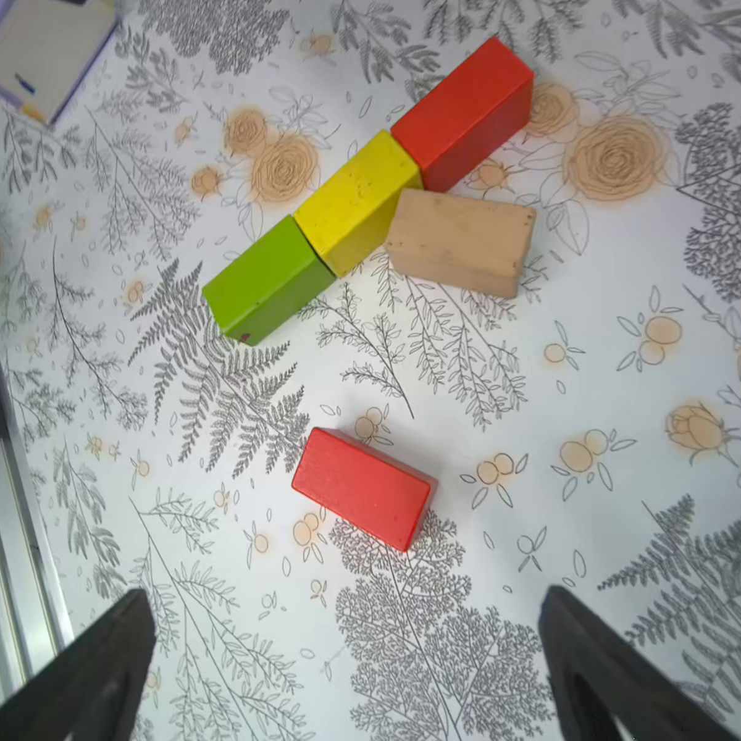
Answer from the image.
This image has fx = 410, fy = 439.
Is the gripper currently to the right of the green block at 270,281, so that it must move left? Reply YES or NO. -> YES
Left of the end effector or right of it, where's the red block at 477,109? -> right
How much does the wrist need to advance for the fingertips to be even with the yellow block at 344,217 (inches)? -> 6.2
Along the hand's own axes, what displacement gets it to the plain wood block at 456,240 (inches)? Use signs: + is right and down and forward. -> [+2.0, -2.1, +5.1]
